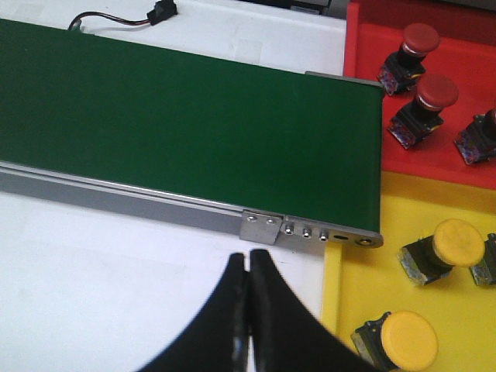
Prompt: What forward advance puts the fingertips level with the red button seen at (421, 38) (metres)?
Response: 0.313 m

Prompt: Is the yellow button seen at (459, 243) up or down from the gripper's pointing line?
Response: down

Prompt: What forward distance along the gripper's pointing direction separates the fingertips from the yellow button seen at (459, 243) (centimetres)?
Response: 15.4 cm

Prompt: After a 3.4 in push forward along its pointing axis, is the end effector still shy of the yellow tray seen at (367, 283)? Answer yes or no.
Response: yes

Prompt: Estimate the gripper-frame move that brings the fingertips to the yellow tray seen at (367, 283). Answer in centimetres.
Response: right: 10.9 cm, down: 14.1 cm, forward: 19.1 cm

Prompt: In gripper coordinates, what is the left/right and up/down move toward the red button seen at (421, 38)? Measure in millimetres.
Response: right: 177 mm, up: 67 mm

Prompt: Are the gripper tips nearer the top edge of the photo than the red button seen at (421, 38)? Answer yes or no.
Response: no

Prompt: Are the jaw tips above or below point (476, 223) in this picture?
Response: below

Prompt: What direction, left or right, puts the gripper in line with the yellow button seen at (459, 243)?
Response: right

